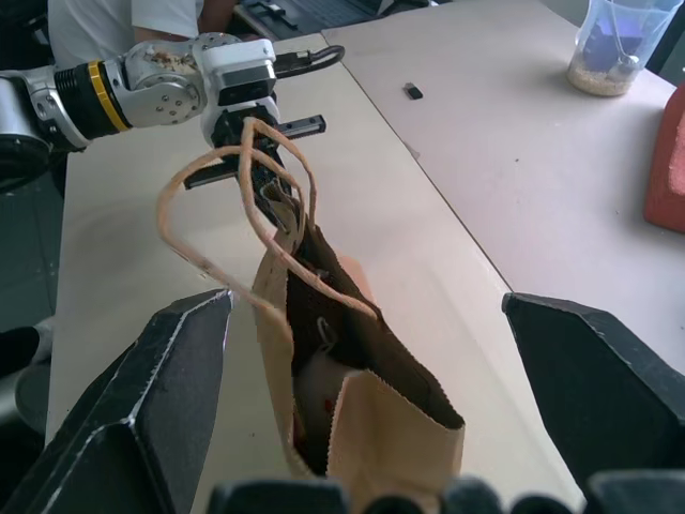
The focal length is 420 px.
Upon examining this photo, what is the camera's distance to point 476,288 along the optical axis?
37.2cm

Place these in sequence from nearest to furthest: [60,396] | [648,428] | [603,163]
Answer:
1. [648,428]
2. [60,396]
3. [603,163]

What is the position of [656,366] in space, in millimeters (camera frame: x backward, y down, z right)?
(-66, 17, 50)

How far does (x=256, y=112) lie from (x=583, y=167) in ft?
1.203

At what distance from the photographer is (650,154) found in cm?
47.4

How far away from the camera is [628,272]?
372 millimetres

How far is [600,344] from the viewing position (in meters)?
0.070

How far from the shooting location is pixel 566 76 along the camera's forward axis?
58.3 cm

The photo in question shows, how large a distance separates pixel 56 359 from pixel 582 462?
1.248 ft

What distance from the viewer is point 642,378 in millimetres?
63

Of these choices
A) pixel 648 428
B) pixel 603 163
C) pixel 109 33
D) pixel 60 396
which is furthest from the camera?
pixel 109 33

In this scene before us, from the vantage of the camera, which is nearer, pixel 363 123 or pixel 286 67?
pixel 286 67

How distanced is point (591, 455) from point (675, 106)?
0.552m

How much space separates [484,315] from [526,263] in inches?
2.86

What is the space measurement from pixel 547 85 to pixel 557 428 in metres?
0.610

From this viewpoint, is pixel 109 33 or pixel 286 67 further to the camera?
pixel 109 33

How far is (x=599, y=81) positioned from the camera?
538mm

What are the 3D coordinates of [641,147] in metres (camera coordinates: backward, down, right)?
(-0.483, -0.129, 0.355)

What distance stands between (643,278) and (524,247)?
10.1cm

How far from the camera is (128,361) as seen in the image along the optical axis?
0.222 ft

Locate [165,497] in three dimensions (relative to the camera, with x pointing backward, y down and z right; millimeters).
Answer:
(-65, 37, -27)

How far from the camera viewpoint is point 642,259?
380mm

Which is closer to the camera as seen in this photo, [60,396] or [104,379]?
[104,379]
